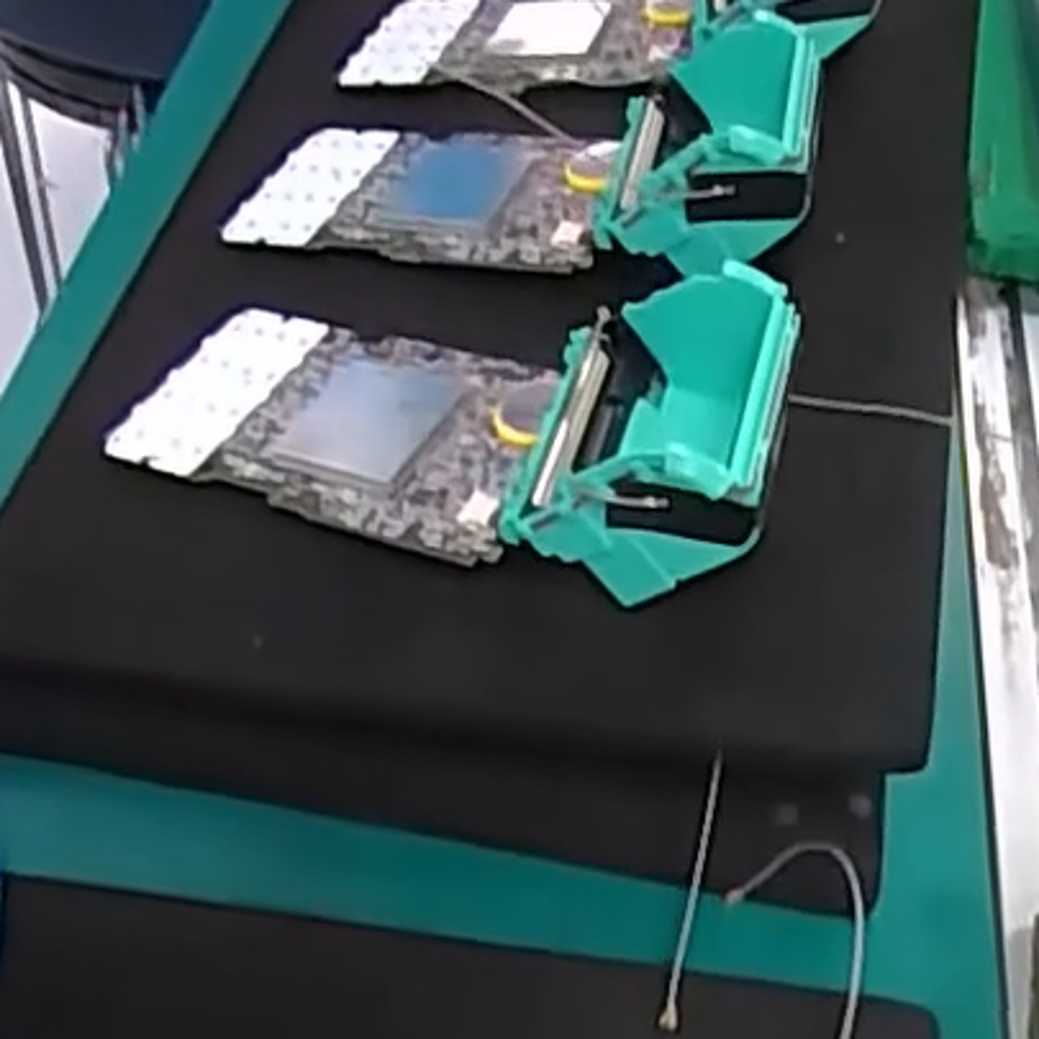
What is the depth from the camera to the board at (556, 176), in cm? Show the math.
Opposite edges: (222, 240), (819, 82)
Actual span across the line of sight ≈ 18.8 cm
Apparent span = √((819 - 222)² + (240 - 82)²) = 618 px
Focal length ≈ 1490 px
Distance = focal length · actual span / apparent span = 1490 · 18.8 / 618 = 45.3 cm
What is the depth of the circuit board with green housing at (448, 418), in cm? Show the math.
Opposite edges: (103, 452), (785, 388)
Actual span across the line of sight ≈ 17.9 cm
Apparent span = √((785 - 103)² + (452 - 388)²) = 685 px
Distance = focal length · actual span / apparent span = 1490 · 17.9 / 685 = 38.9 cm
